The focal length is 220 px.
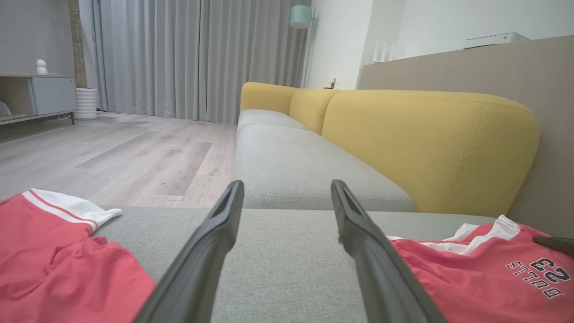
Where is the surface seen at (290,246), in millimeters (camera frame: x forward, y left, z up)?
(317, -5, -110)

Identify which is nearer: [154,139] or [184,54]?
[154,139]

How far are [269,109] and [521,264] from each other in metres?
2.74

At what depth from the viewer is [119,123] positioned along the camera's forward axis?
8.628 ft

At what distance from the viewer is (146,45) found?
304.5cm

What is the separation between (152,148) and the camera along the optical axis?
1.89m

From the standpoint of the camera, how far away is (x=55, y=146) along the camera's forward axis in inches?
62.88

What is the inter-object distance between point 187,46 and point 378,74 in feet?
9.48

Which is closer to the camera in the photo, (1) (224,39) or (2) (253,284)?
(2) (253,284)

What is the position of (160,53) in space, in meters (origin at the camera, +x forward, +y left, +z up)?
(3.110, 1.830, 1.710)

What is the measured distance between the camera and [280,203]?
57.6 cm

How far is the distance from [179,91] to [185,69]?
0.34 meters

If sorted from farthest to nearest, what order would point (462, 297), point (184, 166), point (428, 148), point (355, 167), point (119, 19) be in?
point (119, 19) > point (184, 166) > point (355, 167) > point (428, 148) > point (462, 297)

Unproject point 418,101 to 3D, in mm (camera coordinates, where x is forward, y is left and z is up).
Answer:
(802, -489, 259)

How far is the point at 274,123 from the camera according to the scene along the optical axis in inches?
65.84

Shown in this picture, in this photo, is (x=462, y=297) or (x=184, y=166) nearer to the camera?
(x=462, y=297)

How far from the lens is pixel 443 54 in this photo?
1.03 metres

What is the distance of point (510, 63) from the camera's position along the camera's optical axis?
0.74 meters

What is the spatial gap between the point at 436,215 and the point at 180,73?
3.71 meters

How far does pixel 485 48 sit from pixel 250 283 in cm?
119.0

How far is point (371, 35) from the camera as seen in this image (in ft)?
5.53

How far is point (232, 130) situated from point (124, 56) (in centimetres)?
190.7

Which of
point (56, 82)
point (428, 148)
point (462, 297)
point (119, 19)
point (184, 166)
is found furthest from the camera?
point (119, 19)
